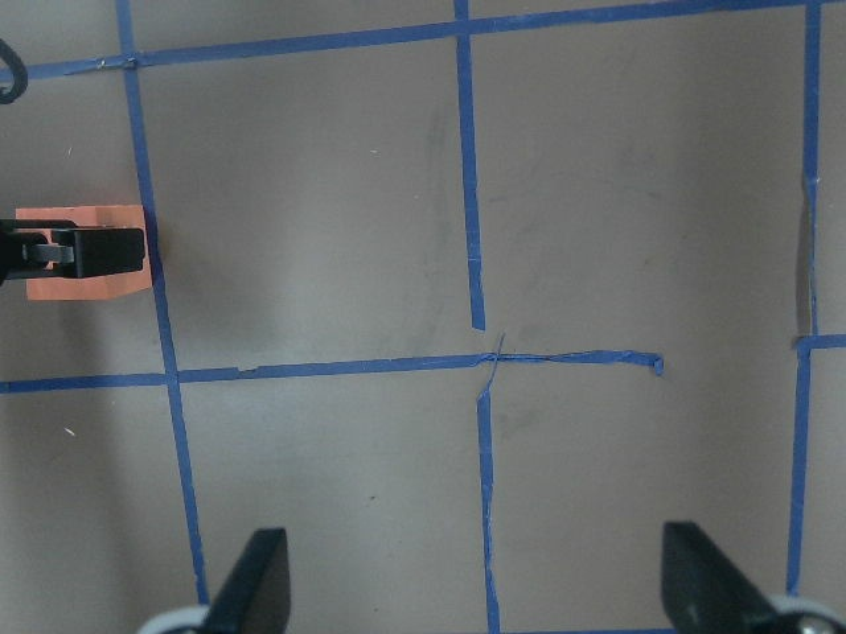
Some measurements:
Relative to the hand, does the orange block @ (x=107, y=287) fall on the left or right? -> For the orange block @ (x=107, y=287), it's left.
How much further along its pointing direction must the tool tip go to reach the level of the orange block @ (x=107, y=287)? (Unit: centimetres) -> Roughly 25.7 centimetres.
